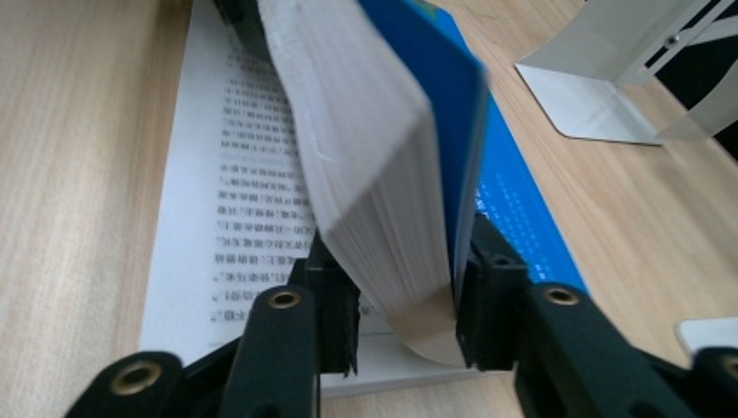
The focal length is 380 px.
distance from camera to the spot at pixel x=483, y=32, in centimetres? I'd estimate 34.3 cm.
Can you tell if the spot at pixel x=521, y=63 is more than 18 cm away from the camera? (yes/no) Yes.
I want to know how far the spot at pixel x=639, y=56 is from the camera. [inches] It's 14.0 in away.
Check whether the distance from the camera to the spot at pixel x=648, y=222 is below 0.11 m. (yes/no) No.
